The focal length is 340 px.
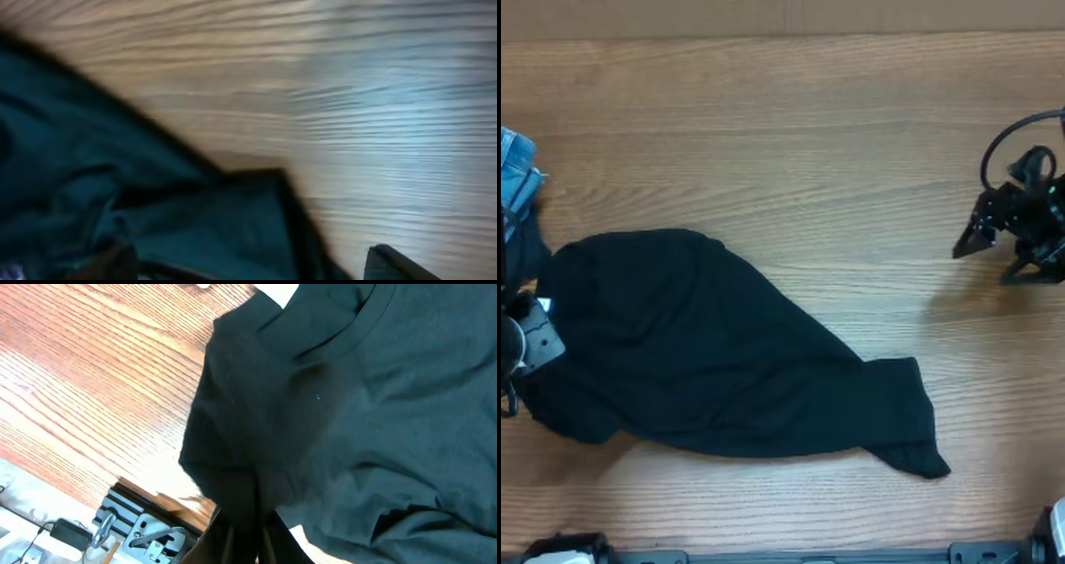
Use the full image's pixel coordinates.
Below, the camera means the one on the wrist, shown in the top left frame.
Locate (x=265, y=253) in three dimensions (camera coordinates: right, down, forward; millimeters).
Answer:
(14, 91, 267)

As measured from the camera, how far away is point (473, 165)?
0.179 meters

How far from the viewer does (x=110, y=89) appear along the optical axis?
0.288 meters

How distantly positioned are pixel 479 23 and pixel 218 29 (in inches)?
5.15

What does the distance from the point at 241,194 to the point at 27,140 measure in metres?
0.248

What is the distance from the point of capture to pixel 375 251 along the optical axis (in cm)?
8.9

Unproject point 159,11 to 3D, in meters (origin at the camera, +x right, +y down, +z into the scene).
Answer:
(-0.056, -0.080, 0.210)

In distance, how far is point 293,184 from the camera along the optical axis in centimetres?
25.8

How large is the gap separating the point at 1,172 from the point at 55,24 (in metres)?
0.227

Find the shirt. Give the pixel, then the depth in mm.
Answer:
[79,191], 368 mm

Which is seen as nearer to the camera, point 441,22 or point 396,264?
point 396,264

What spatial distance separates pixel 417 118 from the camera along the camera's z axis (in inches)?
6.95

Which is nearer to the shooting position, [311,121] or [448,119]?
[448,119]

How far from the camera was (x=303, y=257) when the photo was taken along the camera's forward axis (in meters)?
0.273

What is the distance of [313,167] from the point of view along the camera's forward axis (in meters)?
0.235

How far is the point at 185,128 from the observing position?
0.899 ft

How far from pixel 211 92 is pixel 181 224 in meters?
0.131

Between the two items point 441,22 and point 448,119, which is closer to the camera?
point 441,22
